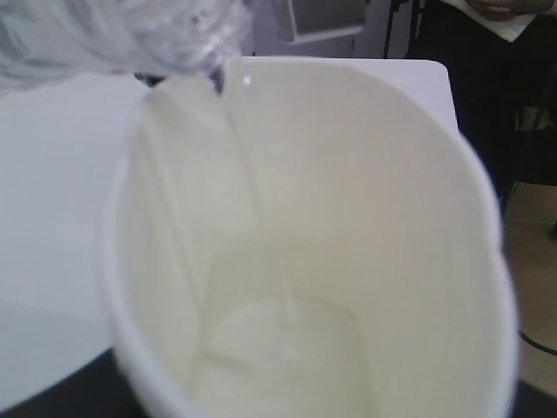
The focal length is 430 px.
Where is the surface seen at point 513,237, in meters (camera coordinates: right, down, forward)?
(0.690, 0.124, 1.271)

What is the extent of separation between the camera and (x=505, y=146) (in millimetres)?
1169

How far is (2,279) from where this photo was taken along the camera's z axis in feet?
1.146

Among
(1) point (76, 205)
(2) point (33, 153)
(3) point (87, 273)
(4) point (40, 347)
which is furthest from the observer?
(2) point (33, 153)

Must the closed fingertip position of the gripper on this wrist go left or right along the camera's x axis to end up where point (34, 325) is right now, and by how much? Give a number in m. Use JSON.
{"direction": "left", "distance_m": 0.179}

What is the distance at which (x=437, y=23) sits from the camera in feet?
3.712

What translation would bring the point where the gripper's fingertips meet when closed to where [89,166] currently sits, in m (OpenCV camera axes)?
(-0.207, -0.062, 0.345)

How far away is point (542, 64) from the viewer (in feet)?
3.315

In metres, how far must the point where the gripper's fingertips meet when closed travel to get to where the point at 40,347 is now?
0.256

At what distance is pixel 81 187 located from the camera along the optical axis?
1.438ft

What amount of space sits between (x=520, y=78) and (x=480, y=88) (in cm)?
9.1

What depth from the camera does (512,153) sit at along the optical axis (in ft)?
3.851

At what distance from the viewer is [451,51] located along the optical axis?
111.1 centimetres

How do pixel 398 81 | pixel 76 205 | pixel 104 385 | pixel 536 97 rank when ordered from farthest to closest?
pixel 536 97
pixel 398 81
pixel 76 205
pixel 104 385

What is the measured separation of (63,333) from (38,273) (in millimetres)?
71

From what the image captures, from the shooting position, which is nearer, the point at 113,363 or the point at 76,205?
the point at 113,363

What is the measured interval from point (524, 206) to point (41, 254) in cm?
138.8

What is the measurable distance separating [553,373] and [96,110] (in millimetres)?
1068

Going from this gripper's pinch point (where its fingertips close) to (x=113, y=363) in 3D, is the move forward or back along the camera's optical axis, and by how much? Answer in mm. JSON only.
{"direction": "back", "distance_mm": 43}

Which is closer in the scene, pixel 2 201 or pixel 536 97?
pixel 2 201

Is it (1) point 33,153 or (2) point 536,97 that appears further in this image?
(2) point 536,97

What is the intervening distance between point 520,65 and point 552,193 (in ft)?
1.811

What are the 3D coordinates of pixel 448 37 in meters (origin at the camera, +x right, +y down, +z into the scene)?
(0.435, -0.402, 1.104)

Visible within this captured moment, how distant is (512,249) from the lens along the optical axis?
1240 millimetres

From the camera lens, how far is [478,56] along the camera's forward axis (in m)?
1.067

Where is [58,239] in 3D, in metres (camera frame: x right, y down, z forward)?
(-0.194, 0.039, 0.381)

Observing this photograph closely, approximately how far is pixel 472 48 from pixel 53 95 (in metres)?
0.944
